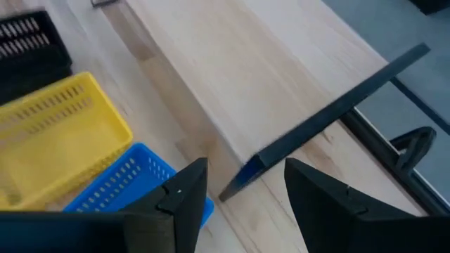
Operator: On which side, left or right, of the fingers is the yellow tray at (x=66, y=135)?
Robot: left
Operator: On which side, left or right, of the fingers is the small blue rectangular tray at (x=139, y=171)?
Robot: left
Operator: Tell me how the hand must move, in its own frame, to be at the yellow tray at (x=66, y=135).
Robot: left: 8.8 inches; down: 2.4 inches; forward: 7.2 inches
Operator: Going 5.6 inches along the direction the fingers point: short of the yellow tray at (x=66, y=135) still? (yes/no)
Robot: yes
